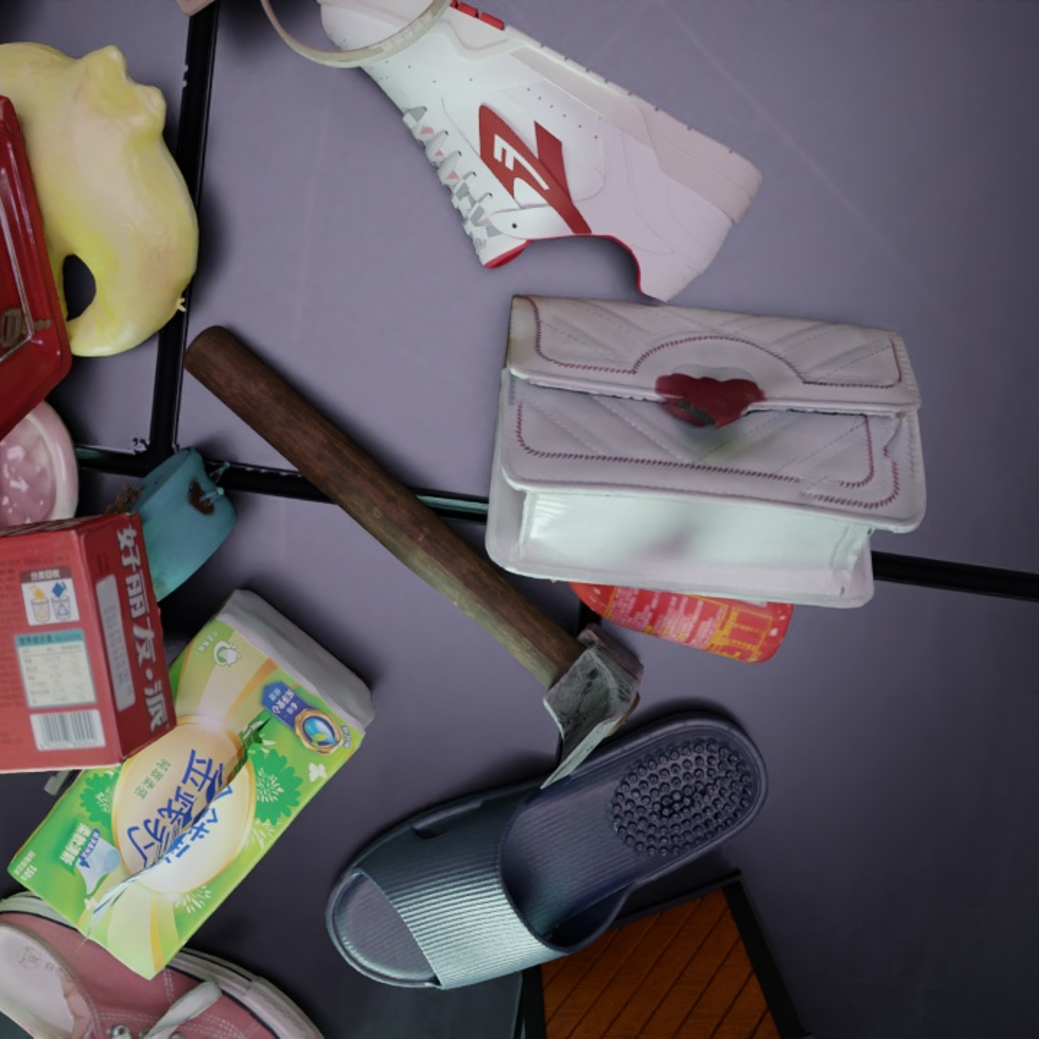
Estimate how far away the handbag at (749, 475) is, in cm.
65.3
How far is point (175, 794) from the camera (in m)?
0.638
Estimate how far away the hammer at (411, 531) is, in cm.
65.2
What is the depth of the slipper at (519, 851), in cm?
72.3
